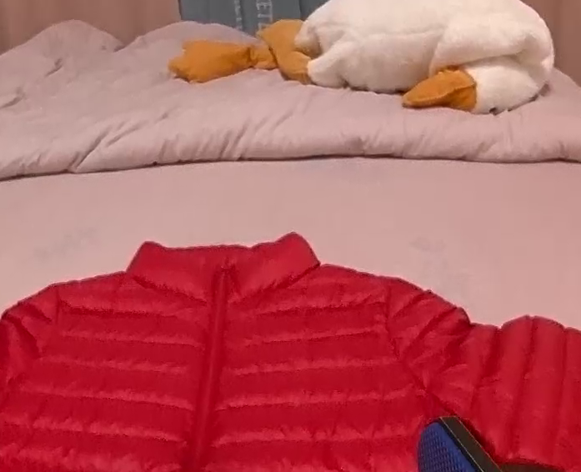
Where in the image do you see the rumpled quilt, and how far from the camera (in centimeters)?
(123, 108), 86.3 centimeters

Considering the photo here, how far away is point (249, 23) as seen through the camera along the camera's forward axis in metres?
1.416

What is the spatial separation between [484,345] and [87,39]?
1.366m

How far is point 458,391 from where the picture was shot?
0.357m

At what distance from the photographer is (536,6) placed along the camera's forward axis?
130.9 centimetres

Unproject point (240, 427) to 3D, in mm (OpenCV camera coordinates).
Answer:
(-32, 132, 337)

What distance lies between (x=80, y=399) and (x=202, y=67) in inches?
32.42

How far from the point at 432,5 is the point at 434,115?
0.196m

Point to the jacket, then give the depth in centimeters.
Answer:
(207, 450), 31.9 centimeters

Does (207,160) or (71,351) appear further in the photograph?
(207,160)

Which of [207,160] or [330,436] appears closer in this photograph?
[330,436]

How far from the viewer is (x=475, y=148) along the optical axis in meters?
0.774

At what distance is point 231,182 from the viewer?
741 millimetres

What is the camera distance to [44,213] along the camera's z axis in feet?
2.241

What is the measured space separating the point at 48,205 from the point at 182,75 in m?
0.457

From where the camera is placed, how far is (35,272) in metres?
0.557

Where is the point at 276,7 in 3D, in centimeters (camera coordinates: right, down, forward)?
(-2.2, -65.9, 137.9)

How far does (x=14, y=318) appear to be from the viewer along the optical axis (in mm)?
421
